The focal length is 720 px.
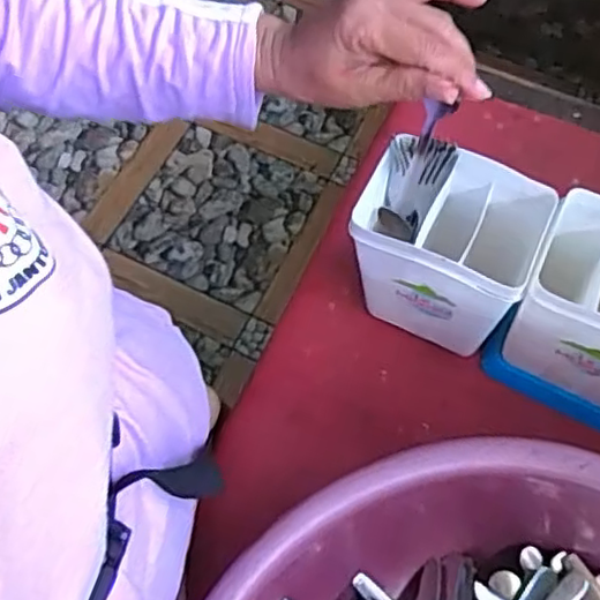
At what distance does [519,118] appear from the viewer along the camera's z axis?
27.37 inches

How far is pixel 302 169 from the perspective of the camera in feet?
4.80

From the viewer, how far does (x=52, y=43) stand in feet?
1.23

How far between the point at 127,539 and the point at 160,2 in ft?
0.89

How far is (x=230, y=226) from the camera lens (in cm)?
143.3

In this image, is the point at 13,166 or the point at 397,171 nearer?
the point at 13,166

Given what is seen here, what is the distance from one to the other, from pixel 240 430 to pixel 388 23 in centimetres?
35.7

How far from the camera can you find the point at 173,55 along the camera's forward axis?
37.9cm

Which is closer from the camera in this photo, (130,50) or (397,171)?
(130,50)

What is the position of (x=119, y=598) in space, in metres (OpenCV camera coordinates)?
(-0.082, 0.134, 0.362)

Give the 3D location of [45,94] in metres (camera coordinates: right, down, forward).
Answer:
(-0.142, -0.116, 0.397)

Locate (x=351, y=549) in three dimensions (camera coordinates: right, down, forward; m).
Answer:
(0.036, 0.168, 0.528)

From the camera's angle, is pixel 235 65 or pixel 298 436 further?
pixel 298 436

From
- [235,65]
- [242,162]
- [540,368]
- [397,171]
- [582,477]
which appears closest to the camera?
[235,65]

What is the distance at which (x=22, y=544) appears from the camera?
255mm

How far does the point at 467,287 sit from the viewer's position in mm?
473

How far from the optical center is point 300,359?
0.60m

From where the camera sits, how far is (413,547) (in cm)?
53.8

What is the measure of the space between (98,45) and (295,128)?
118.6 centimetres

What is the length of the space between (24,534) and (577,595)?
1.281 feet

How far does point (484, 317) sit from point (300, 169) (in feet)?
3.30

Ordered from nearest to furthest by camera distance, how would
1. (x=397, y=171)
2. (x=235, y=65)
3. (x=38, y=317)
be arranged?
(x=38, y=317), (x=235, y=65), (x=397, y=171)

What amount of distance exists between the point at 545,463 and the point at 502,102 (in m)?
0.39
